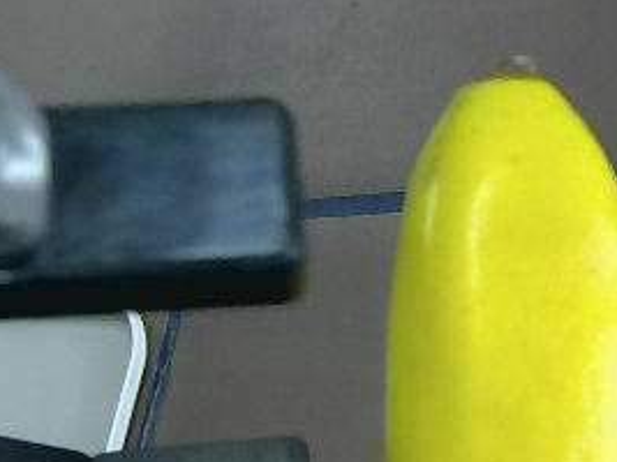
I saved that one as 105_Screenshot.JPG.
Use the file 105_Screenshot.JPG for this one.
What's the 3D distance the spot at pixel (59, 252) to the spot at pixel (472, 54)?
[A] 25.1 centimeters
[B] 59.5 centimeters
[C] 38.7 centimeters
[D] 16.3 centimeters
C
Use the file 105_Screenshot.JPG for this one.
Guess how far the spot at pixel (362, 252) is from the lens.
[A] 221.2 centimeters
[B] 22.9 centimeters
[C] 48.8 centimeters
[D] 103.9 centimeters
C
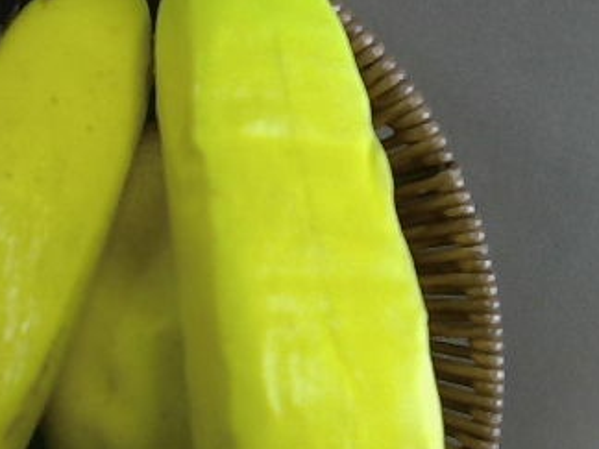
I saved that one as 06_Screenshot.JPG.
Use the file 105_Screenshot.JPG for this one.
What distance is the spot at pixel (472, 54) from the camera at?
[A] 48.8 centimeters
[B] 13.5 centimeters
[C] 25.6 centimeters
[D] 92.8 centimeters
A
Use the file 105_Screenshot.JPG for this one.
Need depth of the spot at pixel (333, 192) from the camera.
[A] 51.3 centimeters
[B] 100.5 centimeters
A
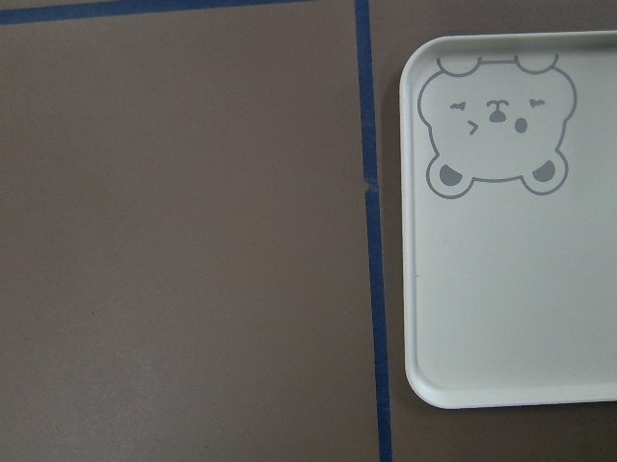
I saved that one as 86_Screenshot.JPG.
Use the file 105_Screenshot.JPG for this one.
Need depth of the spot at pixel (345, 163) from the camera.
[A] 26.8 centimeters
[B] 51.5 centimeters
B
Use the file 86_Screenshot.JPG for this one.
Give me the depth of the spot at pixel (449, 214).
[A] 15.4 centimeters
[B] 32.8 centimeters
B
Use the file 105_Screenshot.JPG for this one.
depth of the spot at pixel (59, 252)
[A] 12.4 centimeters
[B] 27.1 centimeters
A
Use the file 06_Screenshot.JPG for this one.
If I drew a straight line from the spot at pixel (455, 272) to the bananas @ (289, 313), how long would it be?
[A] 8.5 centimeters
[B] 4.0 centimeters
A
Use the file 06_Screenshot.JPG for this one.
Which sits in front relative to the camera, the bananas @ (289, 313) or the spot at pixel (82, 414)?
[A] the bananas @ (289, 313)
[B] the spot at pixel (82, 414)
A
